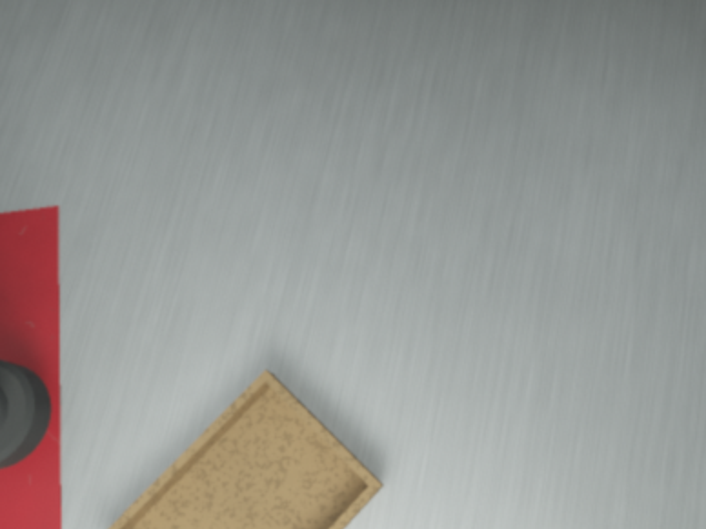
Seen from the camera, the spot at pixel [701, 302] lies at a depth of 62.9 centimetres.
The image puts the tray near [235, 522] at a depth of 62.6 centimetres.
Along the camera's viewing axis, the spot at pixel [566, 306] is 63.9 centimetres out.
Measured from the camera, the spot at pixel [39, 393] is 64.0 centimetres away.
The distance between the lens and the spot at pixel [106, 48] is 71.9 centimetres.
